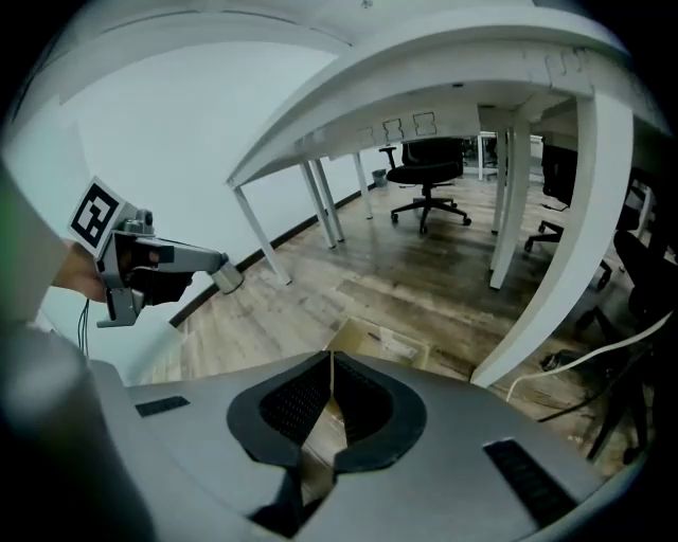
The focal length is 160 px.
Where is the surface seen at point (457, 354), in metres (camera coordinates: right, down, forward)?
(0.439, 0.304, 0.460)

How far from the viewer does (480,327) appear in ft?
1.614

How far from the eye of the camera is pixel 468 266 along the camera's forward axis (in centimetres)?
74.6

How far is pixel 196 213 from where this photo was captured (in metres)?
1.083

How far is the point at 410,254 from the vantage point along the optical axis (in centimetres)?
97.7

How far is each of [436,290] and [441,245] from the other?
1.397 ft

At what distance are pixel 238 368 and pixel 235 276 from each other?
86.3 centimetres

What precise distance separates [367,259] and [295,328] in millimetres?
628

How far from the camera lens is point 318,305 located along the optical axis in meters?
0.869

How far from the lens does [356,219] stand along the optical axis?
1696 mm

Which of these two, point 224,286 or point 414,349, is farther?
point 224,286

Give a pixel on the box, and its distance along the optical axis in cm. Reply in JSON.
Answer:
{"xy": [382, 344], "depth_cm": 53.6}

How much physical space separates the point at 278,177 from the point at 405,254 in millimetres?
1492

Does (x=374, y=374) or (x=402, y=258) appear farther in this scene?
(x=402, y=258)

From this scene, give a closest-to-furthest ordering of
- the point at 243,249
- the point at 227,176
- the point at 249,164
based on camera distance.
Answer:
the point at 249,164 → the point at 227,176 → the point at 243,249

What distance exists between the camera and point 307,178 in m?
1.010

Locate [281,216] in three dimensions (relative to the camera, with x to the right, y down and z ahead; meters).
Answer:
(-0.612, -0.604, 1.695)

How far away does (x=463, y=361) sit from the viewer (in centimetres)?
43.1
